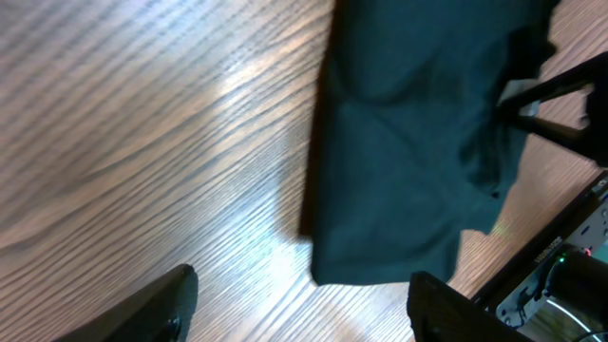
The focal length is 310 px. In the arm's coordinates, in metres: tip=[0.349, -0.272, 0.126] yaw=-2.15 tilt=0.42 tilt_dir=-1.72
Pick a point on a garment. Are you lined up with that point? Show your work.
Garment: at (419, 155)
Where the gripper would land: (230, 168)
Error right in the image ~ 0.162 m
Error up in the image ~ -0.001 m
Image right, in the arm's axes = (cos(yaw), sin(yaw)) = (cos(-2.15), sin(-2.15)) = (-0.547, -0.837)
Image up, in the arm's axes = (-sin(yaw), cos(yaw)) = (0.837, -0.547)
Move = error right * image right + error up * image up = 0.162 * (-0.547, -0.837) + (-0.001) * (0.837, -0.547) = (-0.089, -0.135) m
Target = tip + move = (0.349, -0.272) + (-0.089, -0.135) = (0.260, -0.407) m
Length of the move = sqrt((-0.089)**2 + (-0.135)**2) = 0.162 m
Lined up (within 0.02 m)? 0.162 >= 0.02, so no
